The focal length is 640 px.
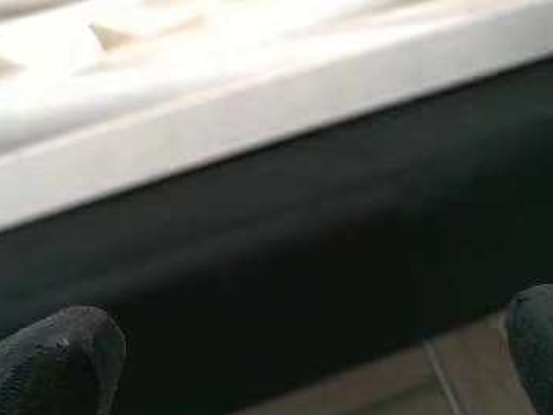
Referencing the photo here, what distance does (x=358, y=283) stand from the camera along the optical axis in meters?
0.278

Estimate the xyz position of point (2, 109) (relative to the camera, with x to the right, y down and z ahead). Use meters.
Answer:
(-0.120, -0.042, 0.283)

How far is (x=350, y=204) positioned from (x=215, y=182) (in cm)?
6.7

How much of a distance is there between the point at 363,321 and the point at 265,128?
0.334ft

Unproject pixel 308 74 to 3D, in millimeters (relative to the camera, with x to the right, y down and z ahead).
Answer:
(15, -62, 310)

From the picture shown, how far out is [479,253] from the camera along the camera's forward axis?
11.33 inches

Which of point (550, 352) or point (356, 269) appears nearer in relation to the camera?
point (550, 352)

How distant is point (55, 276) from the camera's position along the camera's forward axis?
26.7 centimetres

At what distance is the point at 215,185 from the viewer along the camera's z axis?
11.91 inches

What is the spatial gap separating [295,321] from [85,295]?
8.9 cm

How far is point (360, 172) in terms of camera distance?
28.9 cm

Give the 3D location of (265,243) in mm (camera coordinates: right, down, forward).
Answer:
(-5, 16, 268)

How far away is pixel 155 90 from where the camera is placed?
0.986 ft

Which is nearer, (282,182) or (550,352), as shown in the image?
(550,352)

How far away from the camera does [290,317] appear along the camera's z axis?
0.276 metres

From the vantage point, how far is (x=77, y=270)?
0.268 m

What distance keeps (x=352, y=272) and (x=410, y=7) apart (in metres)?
0.140

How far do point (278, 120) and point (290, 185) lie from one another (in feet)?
0.118

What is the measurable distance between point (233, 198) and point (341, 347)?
84 mm

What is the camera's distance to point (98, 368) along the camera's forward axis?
0.089 metres
